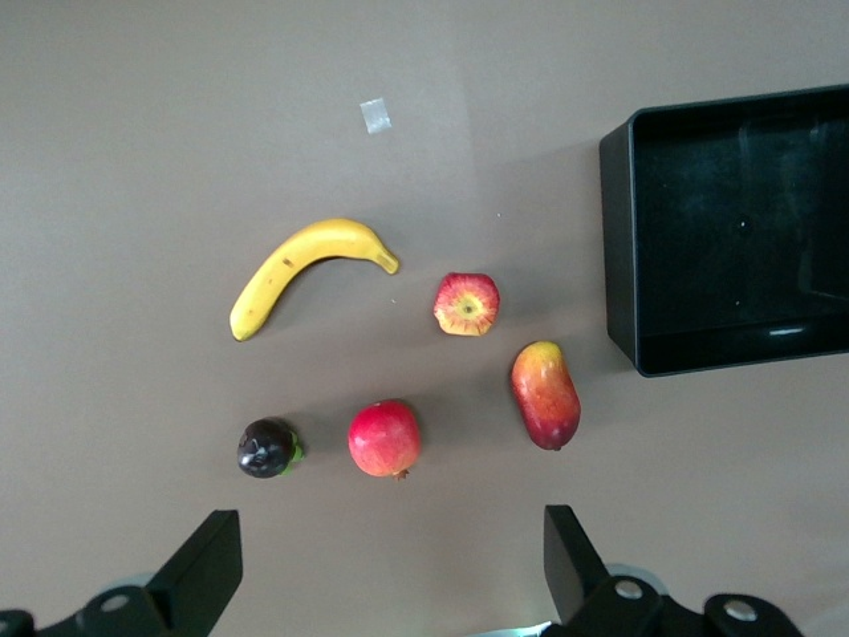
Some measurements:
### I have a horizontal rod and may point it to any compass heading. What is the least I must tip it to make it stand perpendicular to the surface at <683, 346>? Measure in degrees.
3°

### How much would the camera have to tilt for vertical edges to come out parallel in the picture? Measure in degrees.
77°

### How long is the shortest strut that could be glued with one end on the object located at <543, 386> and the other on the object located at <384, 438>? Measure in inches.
4.3 inches

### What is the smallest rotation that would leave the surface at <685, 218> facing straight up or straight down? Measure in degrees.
1°

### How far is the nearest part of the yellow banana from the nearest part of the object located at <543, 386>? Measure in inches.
6.2 inches

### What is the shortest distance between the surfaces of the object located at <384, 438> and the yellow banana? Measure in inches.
5.0 inches

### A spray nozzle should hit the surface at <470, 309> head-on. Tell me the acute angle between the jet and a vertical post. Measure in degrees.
7°

